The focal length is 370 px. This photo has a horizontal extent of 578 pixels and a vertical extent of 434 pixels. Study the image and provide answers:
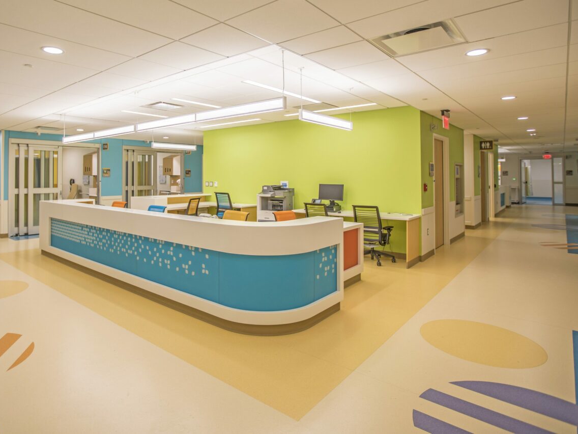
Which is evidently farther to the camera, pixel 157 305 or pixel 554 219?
pixel 554 219

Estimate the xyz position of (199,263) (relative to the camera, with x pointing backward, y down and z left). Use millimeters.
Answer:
(-3916, 498, 954)

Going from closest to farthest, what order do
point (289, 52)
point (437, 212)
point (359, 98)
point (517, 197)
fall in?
point (289, 52) → point (359, 98) → point (437, 212) → point (517, 197)

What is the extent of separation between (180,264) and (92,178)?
34.9 feet

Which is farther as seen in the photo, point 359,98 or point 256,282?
point 359,98

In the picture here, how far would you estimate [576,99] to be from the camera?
19.5 feet

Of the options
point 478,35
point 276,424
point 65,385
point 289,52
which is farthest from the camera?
point 289,52

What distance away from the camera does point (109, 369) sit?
2.88m

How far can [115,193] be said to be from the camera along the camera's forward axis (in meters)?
11.4

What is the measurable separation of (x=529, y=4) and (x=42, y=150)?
11.1 meters

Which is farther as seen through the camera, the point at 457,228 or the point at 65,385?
the point at 457,228

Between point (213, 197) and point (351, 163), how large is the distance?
4.44m

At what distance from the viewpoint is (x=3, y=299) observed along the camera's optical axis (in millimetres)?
4529

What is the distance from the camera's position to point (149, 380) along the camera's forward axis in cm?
272

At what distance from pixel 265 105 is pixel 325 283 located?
7.10 ft

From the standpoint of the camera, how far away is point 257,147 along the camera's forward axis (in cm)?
916

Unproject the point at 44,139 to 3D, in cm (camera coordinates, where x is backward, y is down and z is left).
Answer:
(-991, -209, 661)

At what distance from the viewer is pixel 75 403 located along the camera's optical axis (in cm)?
244

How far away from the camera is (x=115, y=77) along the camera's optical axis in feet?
15.6

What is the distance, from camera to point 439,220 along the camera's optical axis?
807cm

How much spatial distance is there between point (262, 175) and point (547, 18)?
6.75m

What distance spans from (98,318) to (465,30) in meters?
4.59

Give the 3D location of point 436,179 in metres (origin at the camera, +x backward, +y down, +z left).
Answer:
(-7.74, -0.80, -3.13)
